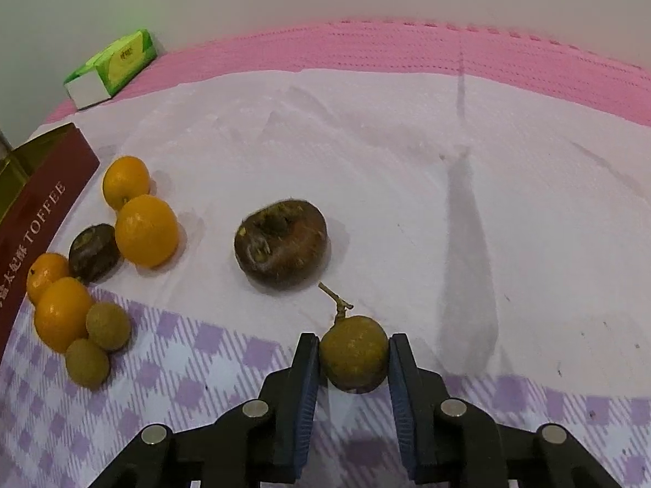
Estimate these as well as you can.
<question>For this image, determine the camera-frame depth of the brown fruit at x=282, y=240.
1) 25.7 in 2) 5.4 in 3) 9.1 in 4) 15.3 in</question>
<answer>2)</answer>
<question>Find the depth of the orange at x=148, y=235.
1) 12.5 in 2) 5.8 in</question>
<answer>2)</answer>
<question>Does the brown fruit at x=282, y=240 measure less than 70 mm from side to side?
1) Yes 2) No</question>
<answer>1)</answer>
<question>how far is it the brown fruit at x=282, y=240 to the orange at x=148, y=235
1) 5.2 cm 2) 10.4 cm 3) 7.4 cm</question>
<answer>3)</answer>
